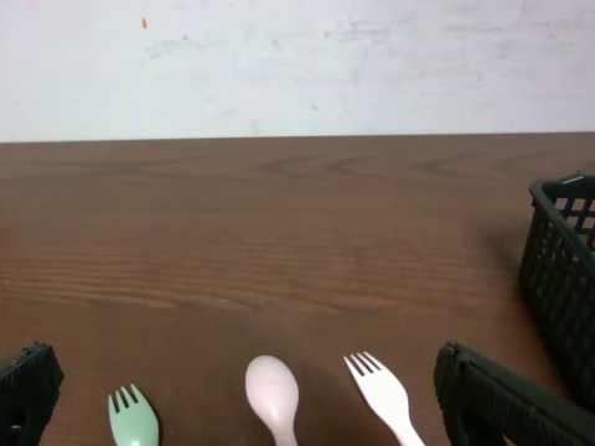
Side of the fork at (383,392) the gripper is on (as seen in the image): left
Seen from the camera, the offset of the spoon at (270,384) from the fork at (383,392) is 71 mm to the left, 3 mm up and 6 mm forward.
